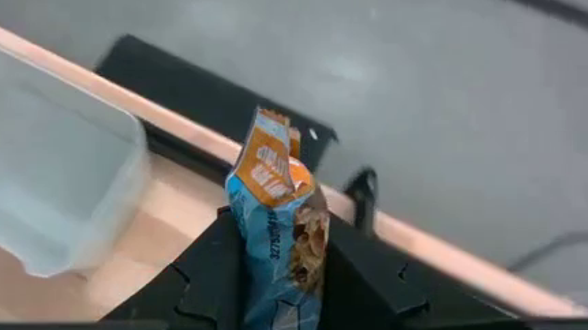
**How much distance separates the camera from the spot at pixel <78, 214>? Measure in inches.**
approximately 15.1 in

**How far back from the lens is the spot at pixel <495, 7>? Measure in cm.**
approximately 151.2 cm

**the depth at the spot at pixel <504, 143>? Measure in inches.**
approximately 54.1 in

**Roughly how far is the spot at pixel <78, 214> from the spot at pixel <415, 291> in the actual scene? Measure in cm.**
approximately 38.2 cm

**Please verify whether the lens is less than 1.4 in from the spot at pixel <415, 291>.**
no

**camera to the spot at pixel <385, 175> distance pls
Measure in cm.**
approximately 132.0 cm

